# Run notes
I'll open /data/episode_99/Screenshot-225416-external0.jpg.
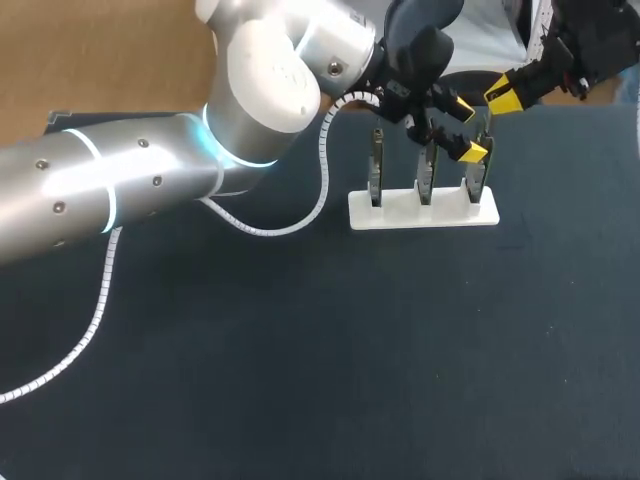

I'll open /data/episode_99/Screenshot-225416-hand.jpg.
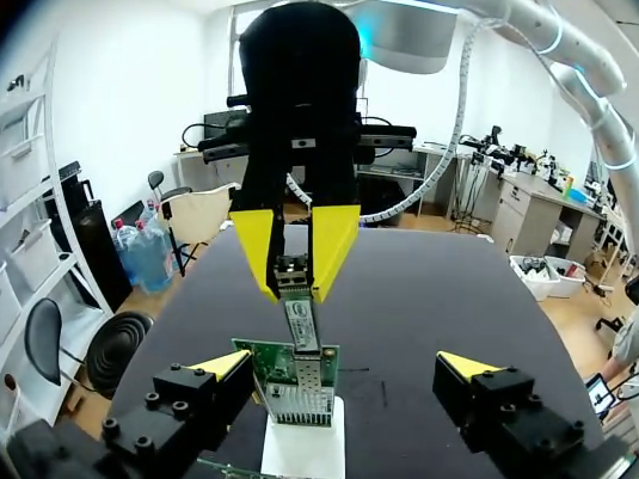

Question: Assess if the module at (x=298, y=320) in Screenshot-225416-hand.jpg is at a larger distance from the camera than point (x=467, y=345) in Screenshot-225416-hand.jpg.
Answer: Nope

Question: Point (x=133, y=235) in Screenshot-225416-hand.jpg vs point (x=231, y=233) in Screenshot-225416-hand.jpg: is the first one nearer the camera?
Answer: Nope

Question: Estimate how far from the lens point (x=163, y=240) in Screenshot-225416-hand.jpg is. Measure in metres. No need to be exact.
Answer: That's 1.47 metres.

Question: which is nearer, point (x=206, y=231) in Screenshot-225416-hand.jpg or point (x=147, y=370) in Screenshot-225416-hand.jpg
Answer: The closer one is point (x=147, y=370) in Screenshot-225416-hand.jpg.

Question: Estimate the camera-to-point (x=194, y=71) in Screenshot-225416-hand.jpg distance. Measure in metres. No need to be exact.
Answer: About 2.24 metres.

